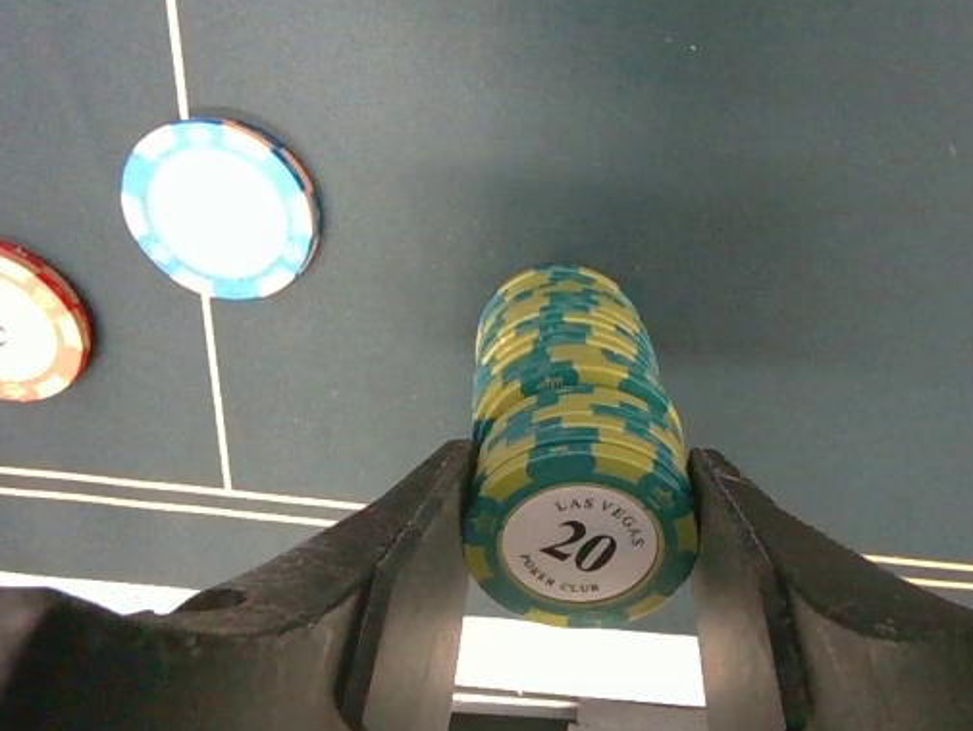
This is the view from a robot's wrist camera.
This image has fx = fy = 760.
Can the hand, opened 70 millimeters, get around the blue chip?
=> Yes.
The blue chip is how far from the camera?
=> ~160 millimeters.
